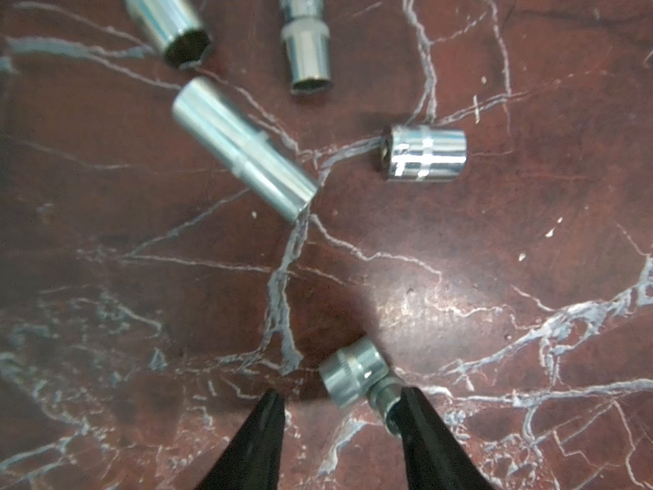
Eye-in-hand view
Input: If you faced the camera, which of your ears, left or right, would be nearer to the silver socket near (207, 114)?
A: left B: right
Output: B
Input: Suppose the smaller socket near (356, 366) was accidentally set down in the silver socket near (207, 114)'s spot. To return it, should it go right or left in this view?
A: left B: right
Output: B
